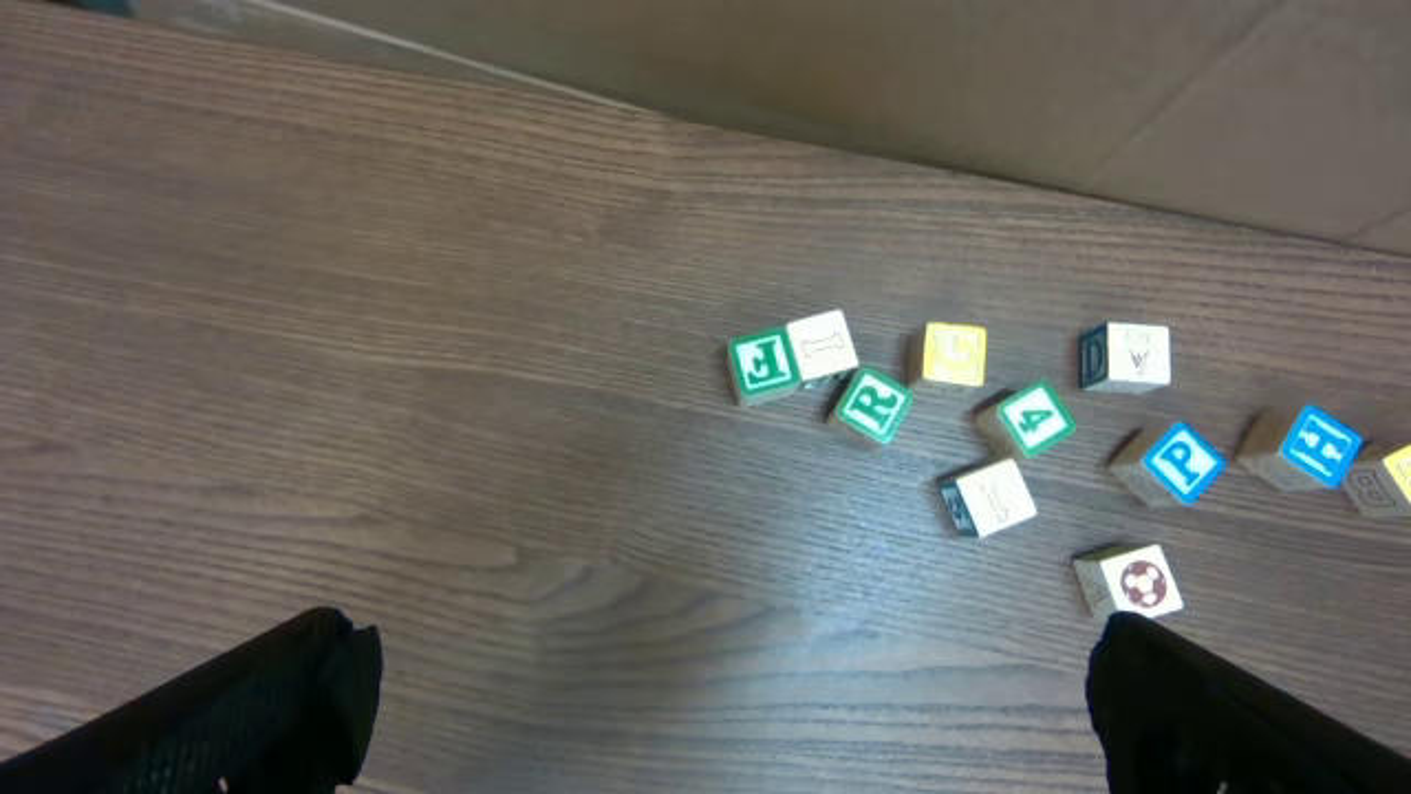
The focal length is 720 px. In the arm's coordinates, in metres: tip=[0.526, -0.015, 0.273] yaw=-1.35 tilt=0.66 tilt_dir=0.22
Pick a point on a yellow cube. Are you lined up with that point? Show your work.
Yellow cube: pixel (949, 349)
Going straight down, the gripper lands at: (699, 577)
Offset right in the image: about 0.123 m
Offset up in the image: about 0.113 m
Image right, in the arm's axes = (cos(yaw), sin(yaw)) = (cos(-1.35), sin(-1.35)) = (0.219, -0.976)
Image up, in the arm's axes = (-sin(yaw), cos(yaw)) = (0.976, 0.219)
Move = offset right * image right + offset up * image up = 0.123 * (0.219, -0.976) + 0.113 * (0.976, 0.219) = (0.137, -0.095) m
New position = tip + move = (0.526, -0.015) + (0.137, -0.095) = (0.663, -0.110) m
Length of the move = sqrt(0.137^2 + (-0.095)^2) = 0.167 m
Lined up (within 0.02 m)? 0.167 >= 0.02, so no
